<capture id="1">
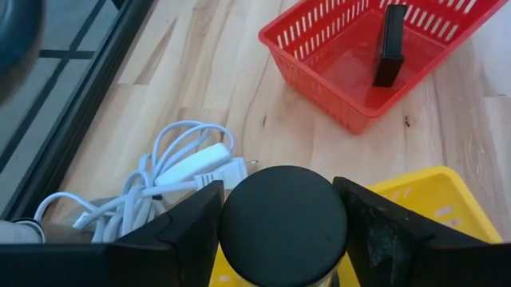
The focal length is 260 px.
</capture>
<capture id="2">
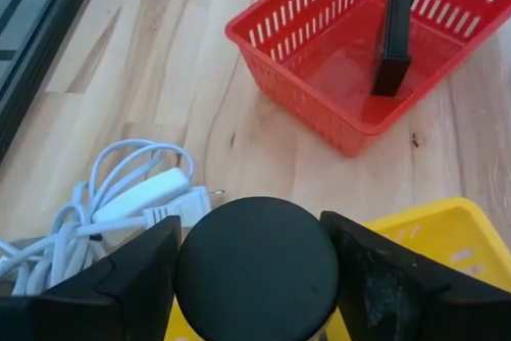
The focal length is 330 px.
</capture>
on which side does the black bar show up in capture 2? Right
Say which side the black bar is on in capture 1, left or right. Right
